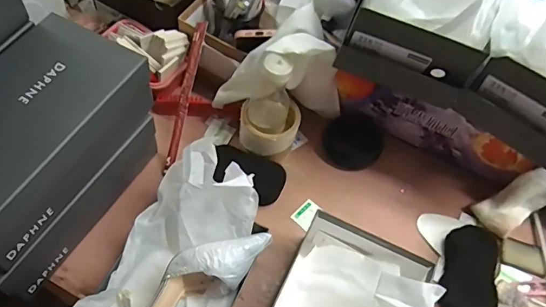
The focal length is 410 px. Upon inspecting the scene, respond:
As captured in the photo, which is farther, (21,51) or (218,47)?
(218,47)

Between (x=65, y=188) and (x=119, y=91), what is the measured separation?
0.445 feet

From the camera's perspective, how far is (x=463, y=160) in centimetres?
69.3

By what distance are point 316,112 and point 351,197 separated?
0.15 metres

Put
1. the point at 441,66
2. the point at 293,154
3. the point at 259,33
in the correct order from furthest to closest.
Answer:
1. the point at 293,154
2. the point at 259,33
3. the point at 441,66

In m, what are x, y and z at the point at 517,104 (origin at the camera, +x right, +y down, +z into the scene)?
(0.281, -0.054, 0.532)

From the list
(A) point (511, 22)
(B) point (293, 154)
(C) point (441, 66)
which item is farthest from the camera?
(B) point (293, 154)

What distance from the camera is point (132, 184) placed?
0.63 metres

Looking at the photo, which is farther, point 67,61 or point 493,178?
point 493,178

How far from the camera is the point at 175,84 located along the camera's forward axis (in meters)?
0.71

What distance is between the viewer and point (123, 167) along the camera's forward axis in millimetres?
581

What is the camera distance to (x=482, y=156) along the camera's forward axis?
25.89 inches

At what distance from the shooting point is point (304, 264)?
1.811ft

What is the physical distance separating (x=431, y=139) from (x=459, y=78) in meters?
0.15

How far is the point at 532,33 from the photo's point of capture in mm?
490

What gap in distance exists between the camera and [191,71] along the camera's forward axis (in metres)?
0.65

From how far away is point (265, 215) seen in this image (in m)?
0.62

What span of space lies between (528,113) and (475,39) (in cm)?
10.9

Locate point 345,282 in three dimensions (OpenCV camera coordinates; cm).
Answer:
(8.9, 16.3, 52.1)

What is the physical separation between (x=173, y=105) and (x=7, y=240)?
0.36 m

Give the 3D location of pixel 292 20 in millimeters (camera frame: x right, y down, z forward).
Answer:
(23, -181, 594)

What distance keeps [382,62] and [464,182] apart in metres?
0.25

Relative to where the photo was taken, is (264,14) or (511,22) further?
(264,14)
